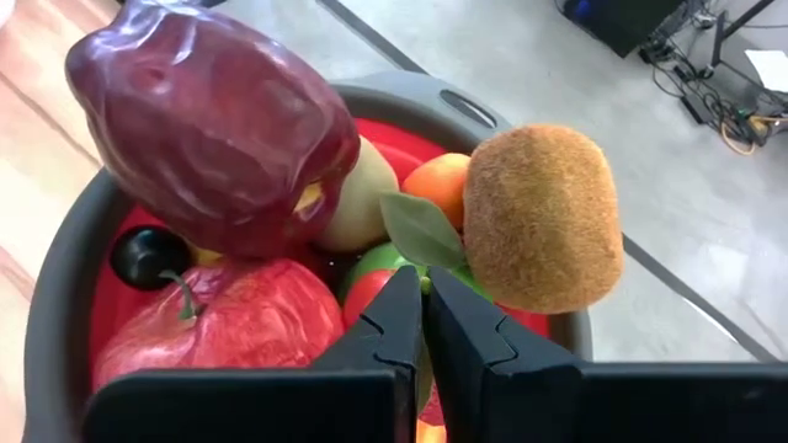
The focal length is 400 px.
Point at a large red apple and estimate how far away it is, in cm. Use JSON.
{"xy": [261, 321], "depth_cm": 10.9}
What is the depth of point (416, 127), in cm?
20.2
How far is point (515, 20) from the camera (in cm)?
209.1
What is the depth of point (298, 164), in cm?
10.5
